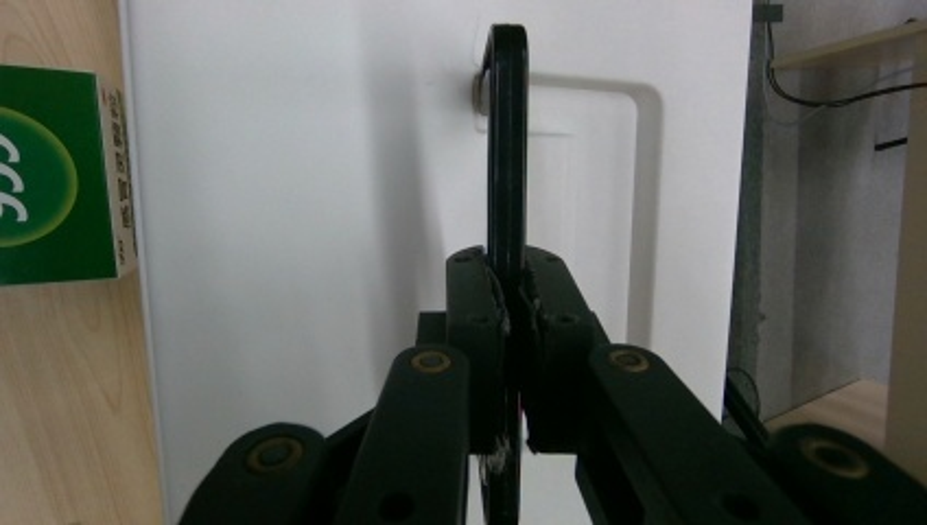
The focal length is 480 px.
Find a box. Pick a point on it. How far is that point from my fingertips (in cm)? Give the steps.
Where the fingertips would meet: at (500, 289), depth ≈ 11.2 cm
Box: at (66, 180), depth ≈ 19.0 cm
Forward = object depth - fingertip depth = 19.0 - 11.2 = 7.8 cm
Right of the fingertips ≈ -16.8 cm
Down from the fingertips ≈ -3.9 cm
Straight-line distance = √(forward² + right² + down²) = √(7.8² + (-16.8)² + (-3.9)²) = 18.9 cm
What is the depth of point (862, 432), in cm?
145.4
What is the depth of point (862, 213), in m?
1.56
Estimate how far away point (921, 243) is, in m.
1.08
